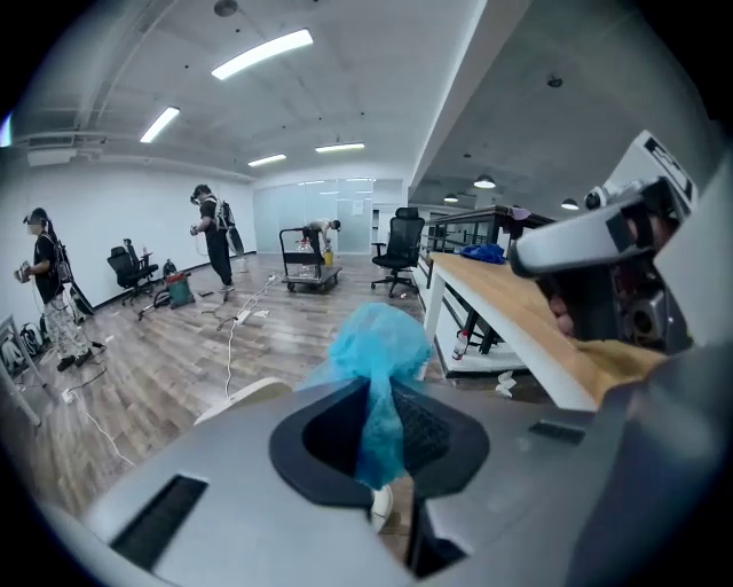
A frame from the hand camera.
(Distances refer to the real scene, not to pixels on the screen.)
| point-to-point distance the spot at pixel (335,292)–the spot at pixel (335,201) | 3.87 m. |
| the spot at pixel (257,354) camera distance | 1.08 m. |
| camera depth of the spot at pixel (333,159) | 4.43 m. |
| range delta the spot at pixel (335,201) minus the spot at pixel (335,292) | 2.64 m. |
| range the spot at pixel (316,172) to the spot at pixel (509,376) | 6.18 m. |
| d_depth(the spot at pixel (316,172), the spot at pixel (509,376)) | 3.72 m. |
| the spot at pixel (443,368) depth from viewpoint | 1.03 m. |
